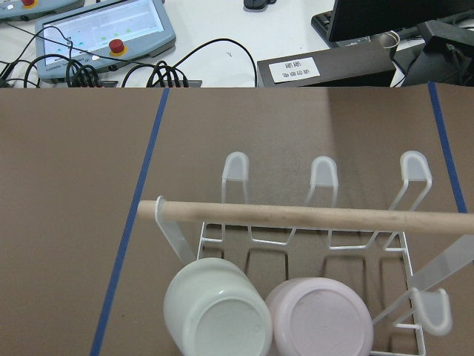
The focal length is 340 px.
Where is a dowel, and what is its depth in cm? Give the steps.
Pixel: (238, 214)
Opposite edges: (317, 227), (318, 208)
Size in the image = sqrt((318 - 317)**2 + (227 - 208)**2) = 19 px
Physical size ~ 1.3 cm
Depth = focal length * physical size / size in the image = 340 * 1.3 / 19 = 23.3 cm
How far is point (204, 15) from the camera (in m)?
0.81
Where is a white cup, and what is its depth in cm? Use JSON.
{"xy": [216, 313], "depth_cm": 20.8}
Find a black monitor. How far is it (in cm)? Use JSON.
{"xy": [356, 18], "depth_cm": 49.8}
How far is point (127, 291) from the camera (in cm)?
38.2
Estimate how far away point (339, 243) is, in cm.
39.2
